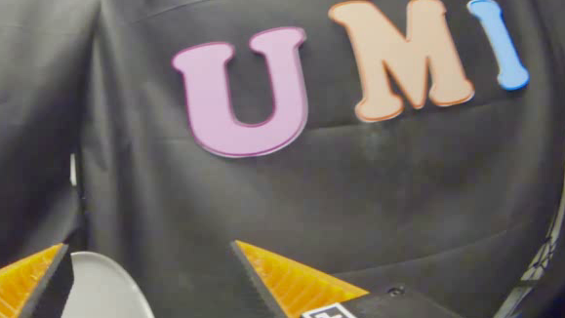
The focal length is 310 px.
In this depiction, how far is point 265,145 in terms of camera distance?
0.621 meters

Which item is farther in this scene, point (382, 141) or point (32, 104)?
point (382, 141)

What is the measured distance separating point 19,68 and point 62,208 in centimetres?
33.3

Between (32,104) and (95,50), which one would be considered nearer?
(32,104)

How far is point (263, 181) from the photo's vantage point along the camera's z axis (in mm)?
611

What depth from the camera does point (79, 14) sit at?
1.944 feet

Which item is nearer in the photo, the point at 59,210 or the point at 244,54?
the point at 59,210

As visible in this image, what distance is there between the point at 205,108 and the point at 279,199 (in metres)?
0.261

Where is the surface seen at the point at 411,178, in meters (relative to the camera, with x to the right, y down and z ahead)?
(0.278, 0.056, 0.618)

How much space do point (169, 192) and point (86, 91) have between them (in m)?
0.334

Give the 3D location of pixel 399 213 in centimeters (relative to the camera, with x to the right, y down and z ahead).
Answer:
(25.2, 13.2, 60.7)

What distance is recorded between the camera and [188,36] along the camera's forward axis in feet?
2.143

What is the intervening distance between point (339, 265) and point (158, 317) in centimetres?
38.1

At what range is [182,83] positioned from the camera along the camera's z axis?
639 millimetres

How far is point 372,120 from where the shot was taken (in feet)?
2.072

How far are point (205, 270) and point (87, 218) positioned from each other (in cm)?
26.9

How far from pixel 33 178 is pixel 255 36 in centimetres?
57.2

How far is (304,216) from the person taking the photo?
60.3 centimetres

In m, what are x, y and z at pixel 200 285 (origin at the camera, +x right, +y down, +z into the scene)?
(-0.136, 0.296, 0.574)

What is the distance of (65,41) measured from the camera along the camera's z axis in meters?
0.536

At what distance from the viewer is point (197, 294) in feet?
1.874
